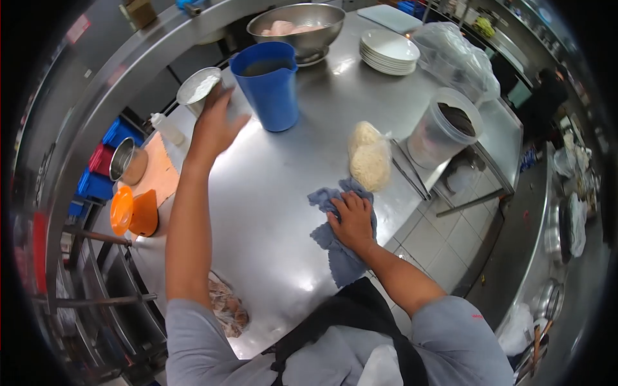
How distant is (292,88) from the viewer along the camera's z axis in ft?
1.556

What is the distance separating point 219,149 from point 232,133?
0.112ft

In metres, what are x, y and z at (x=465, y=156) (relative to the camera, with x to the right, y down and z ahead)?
(1.045, -0.281, 1.052)

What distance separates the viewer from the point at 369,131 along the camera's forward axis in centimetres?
51.3

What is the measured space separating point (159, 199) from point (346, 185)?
2.260ft

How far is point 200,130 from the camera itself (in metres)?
0.277

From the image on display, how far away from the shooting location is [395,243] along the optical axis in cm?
135.3

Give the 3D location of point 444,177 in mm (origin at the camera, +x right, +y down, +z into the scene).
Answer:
(957, -144, 1219)

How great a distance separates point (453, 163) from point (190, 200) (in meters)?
1.500

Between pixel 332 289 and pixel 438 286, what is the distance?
28.0 centimetres

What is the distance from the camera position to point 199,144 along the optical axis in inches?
10.77

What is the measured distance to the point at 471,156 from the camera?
1.040 m

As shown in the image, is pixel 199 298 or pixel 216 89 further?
pixel 216 89

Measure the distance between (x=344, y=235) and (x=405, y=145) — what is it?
14.01 inches

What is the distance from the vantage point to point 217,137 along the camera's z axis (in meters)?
0.282

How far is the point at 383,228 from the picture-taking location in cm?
53.2

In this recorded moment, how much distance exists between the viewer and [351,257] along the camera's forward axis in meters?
0.491

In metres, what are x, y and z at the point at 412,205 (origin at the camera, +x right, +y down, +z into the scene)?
(0.296, 0.023, 0.543)

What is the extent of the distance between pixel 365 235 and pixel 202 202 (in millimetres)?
383
